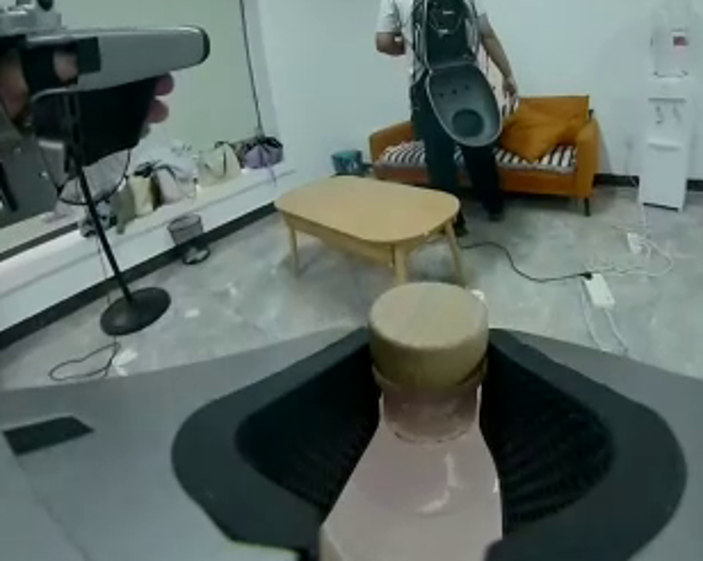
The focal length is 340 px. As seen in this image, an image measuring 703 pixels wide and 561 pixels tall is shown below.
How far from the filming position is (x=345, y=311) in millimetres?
1700

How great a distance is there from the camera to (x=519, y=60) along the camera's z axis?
2.03m

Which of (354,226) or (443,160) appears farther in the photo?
(443,160)

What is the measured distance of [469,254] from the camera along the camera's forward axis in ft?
6.02

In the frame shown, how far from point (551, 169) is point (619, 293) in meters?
0.91

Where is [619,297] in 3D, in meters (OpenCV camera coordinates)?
(1.123, 0.146, 1.256)

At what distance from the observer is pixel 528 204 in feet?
7.12

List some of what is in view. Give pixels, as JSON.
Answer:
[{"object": "container", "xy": [421, 484]}]

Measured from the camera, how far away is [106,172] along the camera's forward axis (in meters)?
1.91

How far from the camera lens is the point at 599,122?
75.09 inches

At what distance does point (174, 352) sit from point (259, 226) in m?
1.35

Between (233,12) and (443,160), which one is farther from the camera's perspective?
(233,12)

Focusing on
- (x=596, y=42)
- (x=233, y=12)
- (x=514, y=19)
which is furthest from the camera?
(x=233, y=12)

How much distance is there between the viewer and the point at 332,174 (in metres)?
3.38

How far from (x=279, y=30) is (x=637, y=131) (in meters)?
2.95

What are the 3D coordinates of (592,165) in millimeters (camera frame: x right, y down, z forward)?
(1476, -637, 1726)

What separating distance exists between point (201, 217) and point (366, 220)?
1.65 meters

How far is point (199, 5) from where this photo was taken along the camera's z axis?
2.08 m
